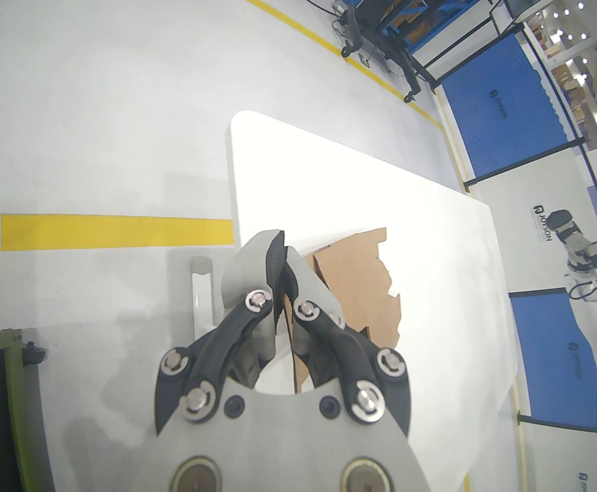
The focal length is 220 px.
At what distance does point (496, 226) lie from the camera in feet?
8.27

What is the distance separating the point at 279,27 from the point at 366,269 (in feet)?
5.94

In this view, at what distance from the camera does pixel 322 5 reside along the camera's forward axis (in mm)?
1772

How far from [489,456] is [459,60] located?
4422 millimetres

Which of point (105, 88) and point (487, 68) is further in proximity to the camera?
point (487, 68)

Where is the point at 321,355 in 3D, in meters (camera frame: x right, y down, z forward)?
(0.013, 0.038, 0.080)

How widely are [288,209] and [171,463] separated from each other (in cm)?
20.7

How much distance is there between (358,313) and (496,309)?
2.207ft

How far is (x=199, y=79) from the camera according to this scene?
3.070 ft

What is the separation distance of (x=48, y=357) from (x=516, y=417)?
4023mm

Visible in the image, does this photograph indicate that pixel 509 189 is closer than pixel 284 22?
No

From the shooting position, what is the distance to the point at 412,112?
2286 mm

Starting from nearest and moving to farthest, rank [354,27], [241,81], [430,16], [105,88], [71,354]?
[71,354] < [105,88] < [241,81] < [354,27] < [430,16]

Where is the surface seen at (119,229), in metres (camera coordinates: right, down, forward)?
(-0.503, -0.061, 0.661)

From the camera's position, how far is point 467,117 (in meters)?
2.71

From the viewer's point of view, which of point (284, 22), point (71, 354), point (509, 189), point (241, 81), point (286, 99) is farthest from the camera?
point (509, 189)

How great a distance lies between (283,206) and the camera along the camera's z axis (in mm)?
227

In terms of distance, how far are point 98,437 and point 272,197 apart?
0.77 meters

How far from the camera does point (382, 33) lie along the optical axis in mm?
1946

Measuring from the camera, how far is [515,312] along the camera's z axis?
8.090 feet

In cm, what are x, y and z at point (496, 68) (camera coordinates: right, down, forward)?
(254.9, -218.8, 238.4)

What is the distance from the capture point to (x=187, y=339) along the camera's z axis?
69.1 cm
